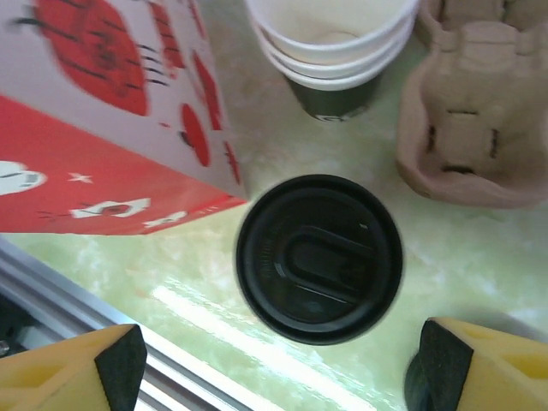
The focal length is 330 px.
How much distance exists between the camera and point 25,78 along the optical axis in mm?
83

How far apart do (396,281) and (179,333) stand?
0.216 m

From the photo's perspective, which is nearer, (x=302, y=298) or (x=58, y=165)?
(x=58, y=165)

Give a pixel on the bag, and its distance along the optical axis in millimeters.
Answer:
(103,128), 109 millimeters

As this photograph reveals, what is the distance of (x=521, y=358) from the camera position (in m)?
0.070

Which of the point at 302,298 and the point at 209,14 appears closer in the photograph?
the point at 302,298

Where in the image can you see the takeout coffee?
[319, 259]

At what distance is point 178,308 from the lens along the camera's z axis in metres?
0.303

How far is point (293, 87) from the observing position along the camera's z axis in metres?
0.246

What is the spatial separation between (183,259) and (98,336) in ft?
0.750

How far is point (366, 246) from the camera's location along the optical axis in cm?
16.0

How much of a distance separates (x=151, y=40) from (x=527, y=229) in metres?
0.290

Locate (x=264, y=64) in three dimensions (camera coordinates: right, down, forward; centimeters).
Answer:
(-1.1, -13.2, 31.0)

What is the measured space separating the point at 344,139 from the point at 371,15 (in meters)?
0.098

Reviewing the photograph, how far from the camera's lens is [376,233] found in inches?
6.34

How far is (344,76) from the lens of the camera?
0.180 m

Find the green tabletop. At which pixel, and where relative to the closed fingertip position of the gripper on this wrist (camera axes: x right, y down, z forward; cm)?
(479, 257), offset (15.8, 0.4, 16.7)

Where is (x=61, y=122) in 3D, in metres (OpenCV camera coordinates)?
(-0.061, -0.024, 0.093)

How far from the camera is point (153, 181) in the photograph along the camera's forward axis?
163 millimetres

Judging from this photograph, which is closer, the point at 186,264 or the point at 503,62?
the point at 503,62
